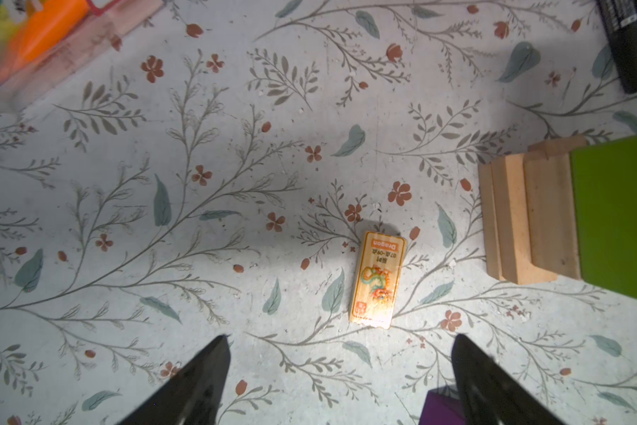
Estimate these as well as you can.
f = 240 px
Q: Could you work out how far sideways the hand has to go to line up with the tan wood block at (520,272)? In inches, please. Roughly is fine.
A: right: 4
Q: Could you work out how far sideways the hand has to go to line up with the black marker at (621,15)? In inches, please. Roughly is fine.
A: right: 7
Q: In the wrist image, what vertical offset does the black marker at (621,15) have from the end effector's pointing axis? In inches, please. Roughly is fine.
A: up: 5
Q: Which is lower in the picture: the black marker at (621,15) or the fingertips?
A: the fingertips
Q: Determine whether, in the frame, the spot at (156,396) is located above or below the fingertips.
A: below
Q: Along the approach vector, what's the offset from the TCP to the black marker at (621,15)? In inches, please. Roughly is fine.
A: 5
